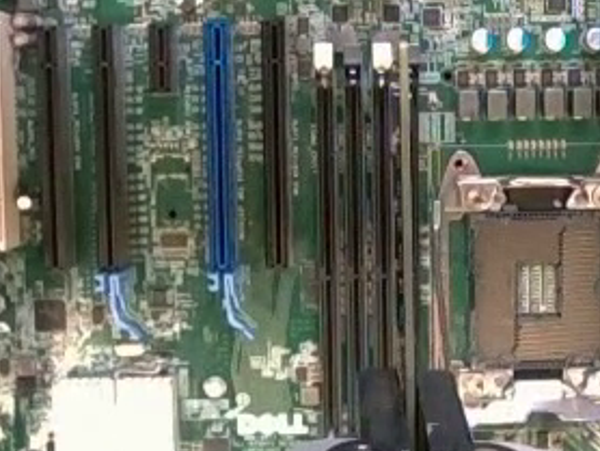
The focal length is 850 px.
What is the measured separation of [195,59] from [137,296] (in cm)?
9.2

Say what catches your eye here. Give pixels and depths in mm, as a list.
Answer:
- socket (536, 288): 316 mm
- motherboard (171, 199): 322 mm

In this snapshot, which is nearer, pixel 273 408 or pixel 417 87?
pixel 417 87

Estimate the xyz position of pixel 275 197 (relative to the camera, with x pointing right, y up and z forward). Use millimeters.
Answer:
(-9, 11, 313)

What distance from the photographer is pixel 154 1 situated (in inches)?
12.34

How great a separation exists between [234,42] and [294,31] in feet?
0.075

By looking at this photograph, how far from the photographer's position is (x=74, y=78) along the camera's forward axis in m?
0.318

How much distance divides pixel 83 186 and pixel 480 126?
0.150 m

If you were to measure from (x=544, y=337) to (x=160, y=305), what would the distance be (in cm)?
14.5

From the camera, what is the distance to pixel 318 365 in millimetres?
326

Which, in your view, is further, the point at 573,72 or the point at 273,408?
the point at 273,408

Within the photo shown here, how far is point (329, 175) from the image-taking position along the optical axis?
315 millimetres

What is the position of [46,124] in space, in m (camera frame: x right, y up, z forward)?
(-0.092, 0.037, 0.312)

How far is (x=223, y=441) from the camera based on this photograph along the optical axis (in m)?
0.330

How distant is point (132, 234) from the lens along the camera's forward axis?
0.324 metres

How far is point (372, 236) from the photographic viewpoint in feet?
1.038

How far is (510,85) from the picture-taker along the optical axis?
12.17 inches
